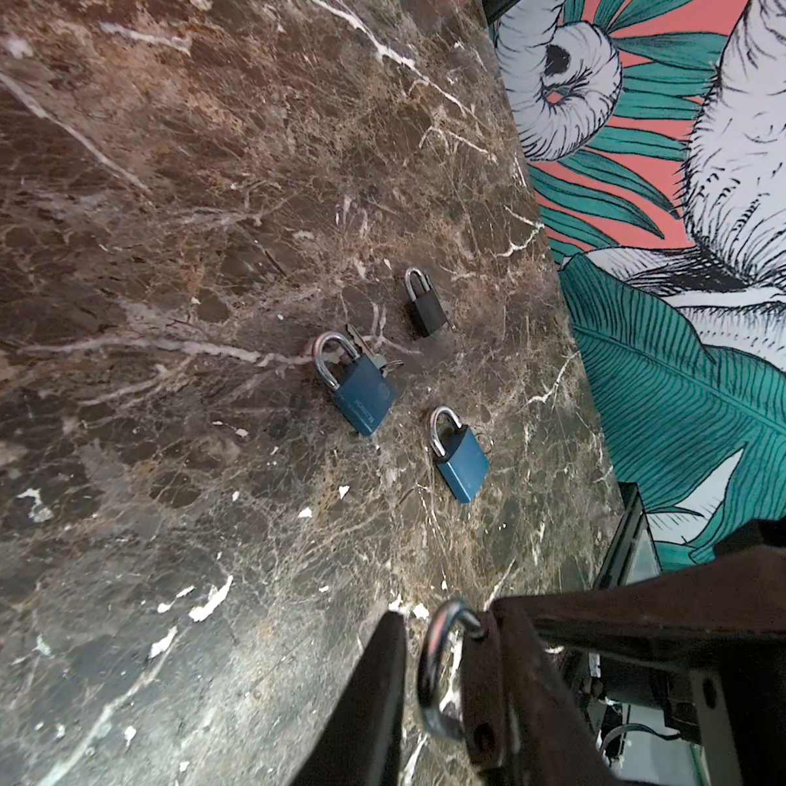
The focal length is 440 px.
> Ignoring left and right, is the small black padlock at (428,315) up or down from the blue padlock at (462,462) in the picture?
up
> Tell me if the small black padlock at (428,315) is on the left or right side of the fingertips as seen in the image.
left
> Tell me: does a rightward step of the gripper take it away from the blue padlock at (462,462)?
no
